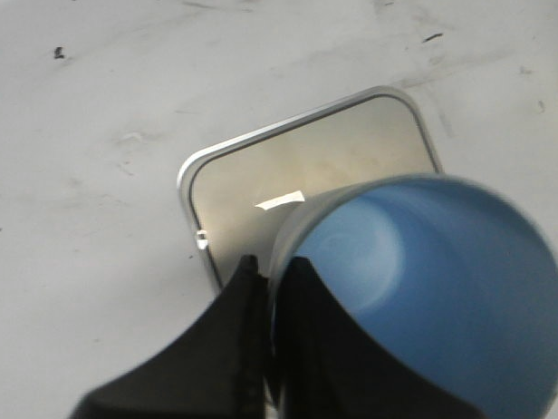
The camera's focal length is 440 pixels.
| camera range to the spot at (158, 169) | 270 millimeters |
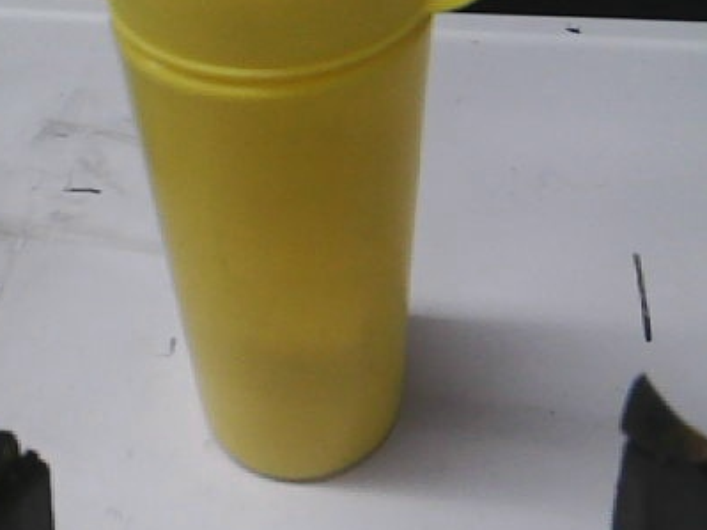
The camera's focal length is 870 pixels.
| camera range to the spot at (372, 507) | 249 millimeters |
